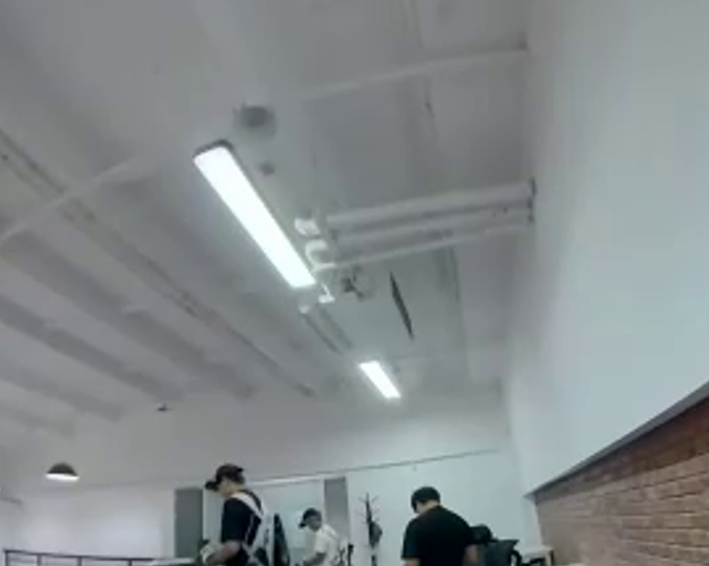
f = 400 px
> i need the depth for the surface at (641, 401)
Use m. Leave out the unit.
1.03
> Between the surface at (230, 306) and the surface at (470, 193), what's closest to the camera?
surface at (470, 193)
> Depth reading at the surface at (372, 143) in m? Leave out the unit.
2.42
